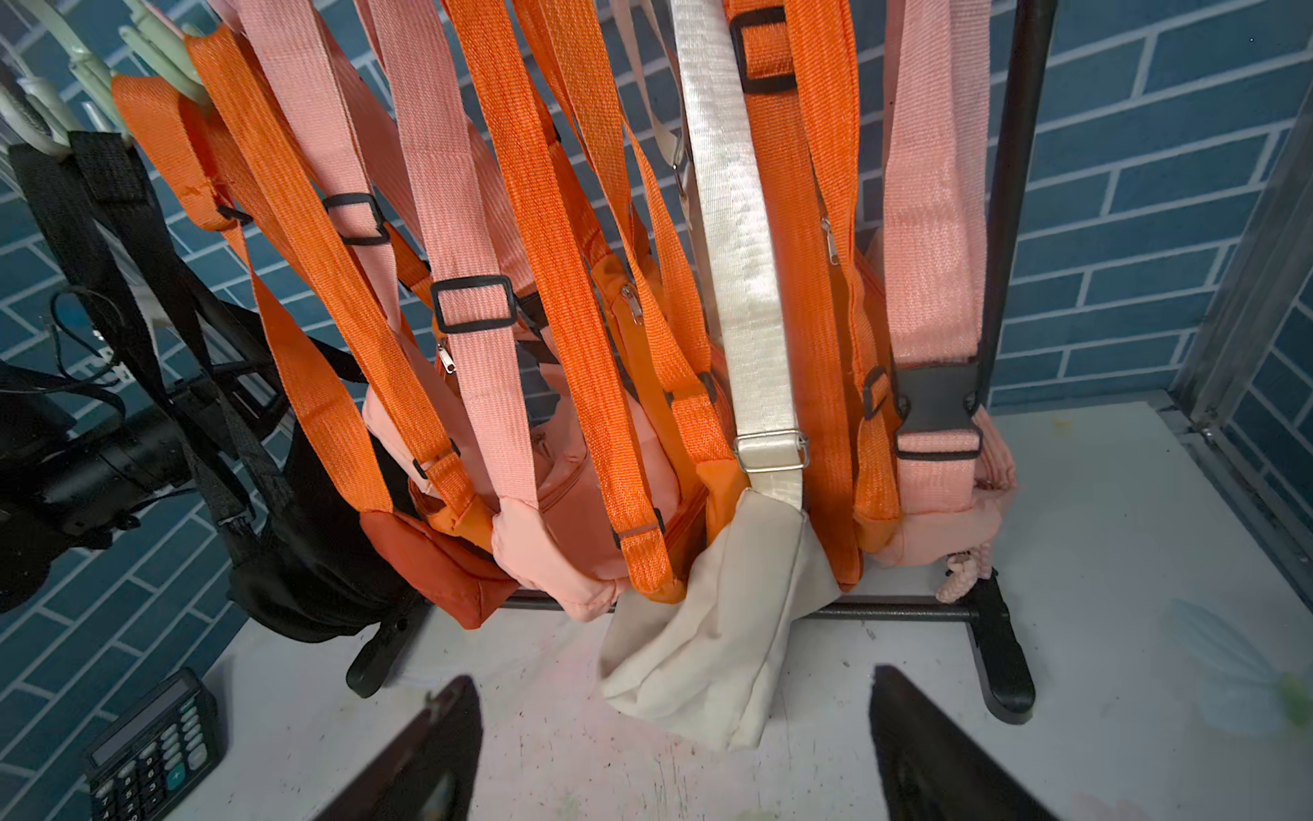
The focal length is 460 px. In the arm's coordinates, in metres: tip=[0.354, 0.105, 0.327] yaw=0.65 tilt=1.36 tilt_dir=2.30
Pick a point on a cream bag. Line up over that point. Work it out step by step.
Cream bag: pixel (710, 640)
Where the gripper would land: below the picture
Offset right in the picture ≈ -0.029 m
Offset up in the picture ≈ 0.099 m
Picture right, in the arm's axes = (cos(yaw), sin(yaw)) = (cos(0.65), sin(0.65)) = (0.796, 0.605)
Picture up, in the arm's axes = (-sin(yaw), cos(yaw)) = (-0.605, 0.796)
Move = offset right * picture right + offset up * picture up = -0.029 * (0.796, 0.605) + 0.099 * (-0.605, 0.796) = (-0.083, 0.061) m
New position = tip + move = (0.354, 0.105) + (-0.083, 0.061) = (0.271, 0.166) m
Distance to move = sqrt((-0.083)^2 + 0.061^2) = 0.103 m
Lined up already (within 0.02 m)? 0.103 >= 0.02, so no
